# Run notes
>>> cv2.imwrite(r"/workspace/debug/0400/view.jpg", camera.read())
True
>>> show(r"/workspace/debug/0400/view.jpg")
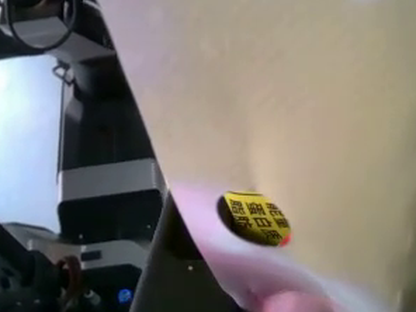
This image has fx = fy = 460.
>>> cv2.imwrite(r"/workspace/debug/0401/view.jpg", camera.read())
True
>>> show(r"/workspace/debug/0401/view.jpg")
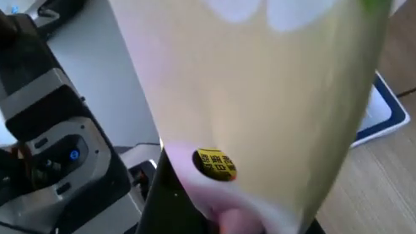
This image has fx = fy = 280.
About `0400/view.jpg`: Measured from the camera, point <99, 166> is 0.690 metres away.
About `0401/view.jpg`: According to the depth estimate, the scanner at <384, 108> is 0.446 metres from the camera.
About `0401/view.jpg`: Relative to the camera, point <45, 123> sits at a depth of 0.535 metres.
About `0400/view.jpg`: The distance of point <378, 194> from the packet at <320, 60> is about 0.017 metres.
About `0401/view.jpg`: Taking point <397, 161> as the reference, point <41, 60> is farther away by 0.124 metres.
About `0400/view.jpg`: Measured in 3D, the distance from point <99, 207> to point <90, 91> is 0.191 metres.
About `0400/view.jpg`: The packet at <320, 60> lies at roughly 0.046 metres from the camera.
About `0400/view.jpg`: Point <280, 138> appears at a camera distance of 0.053 metres.
